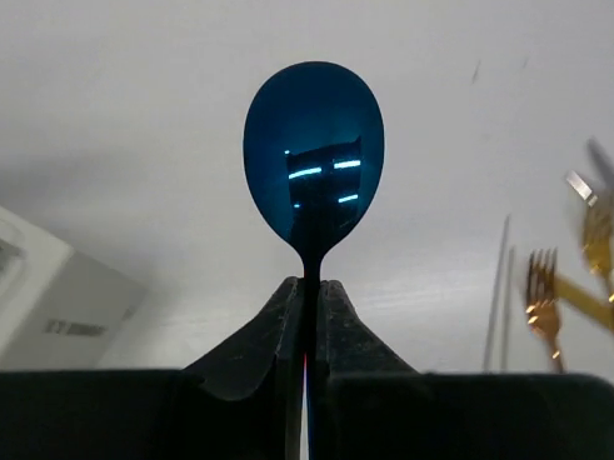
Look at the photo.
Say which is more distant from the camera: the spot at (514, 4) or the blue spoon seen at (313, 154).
The spot at (514, 4)
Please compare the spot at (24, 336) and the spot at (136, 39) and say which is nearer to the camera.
The spot at (24, 336)
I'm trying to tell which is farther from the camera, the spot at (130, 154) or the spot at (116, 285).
The spot at (130, 154)
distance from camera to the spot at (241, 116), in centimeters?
~34.2 cm
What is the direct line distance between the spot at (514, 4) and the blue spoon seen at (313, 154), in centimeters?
~34.5 cm
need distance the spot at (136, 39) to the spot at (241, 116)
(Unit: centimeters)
~9.2 cm
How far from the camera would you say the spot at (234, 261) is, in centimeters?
~31.8 cm
